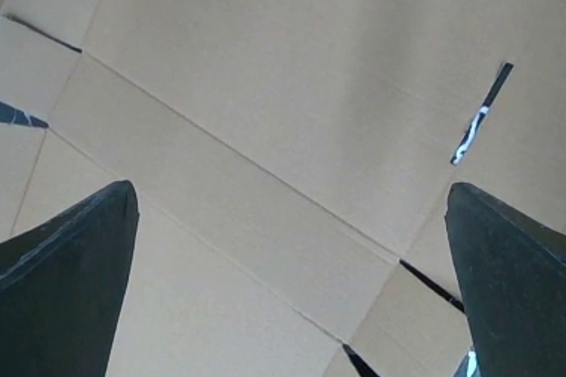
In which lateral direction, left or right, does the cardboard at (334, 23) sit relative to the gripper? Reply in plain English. For the cardboard at (334, 23), it's right.
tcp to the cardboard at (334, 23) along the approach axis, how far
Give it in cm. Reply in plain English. About 17.5 centimeters along the axis.
